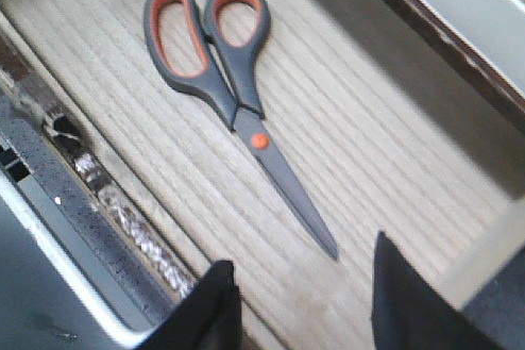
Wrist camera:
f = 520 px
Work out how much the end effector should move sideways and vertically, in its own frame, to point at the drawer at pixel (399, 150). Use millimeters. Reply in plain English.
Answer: The in-plane displacement from the gripper axis to the drawer at pixel (399, 150) amounts to 54mm to the right and 37mm down.
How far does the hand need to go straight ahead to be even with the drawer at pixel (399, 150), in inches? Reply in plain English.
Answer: Ignoring sideways offset, the drawer at pixel (399, 150) is ahead of the fingertips along the gripper's axis by 7.5in.
